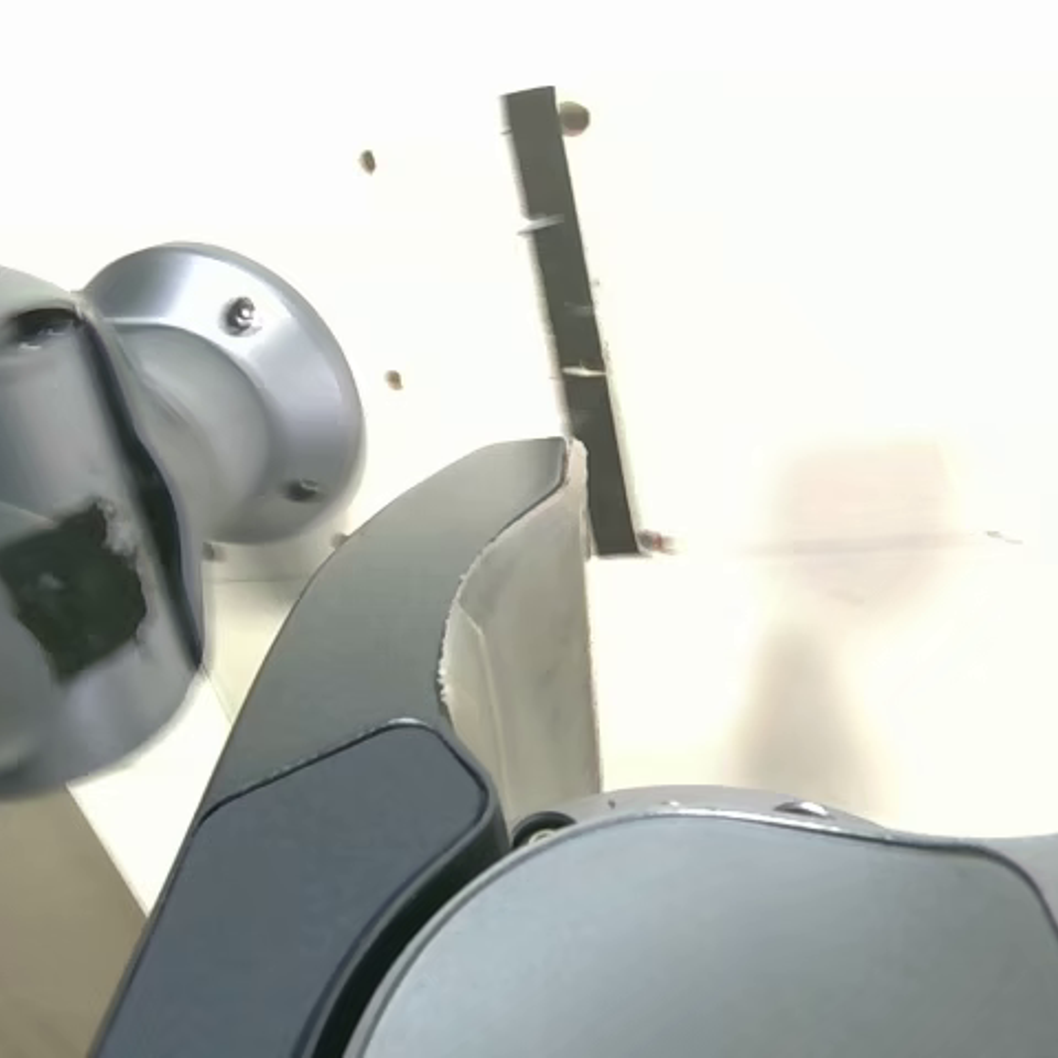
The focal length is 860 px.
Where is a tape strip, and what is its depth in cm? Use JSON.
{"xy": [571, 307], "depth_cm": 26.4}
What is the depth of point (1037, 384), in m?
0.252
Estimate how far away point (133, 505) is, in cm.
21.3
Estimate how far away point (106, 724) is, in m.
0.211
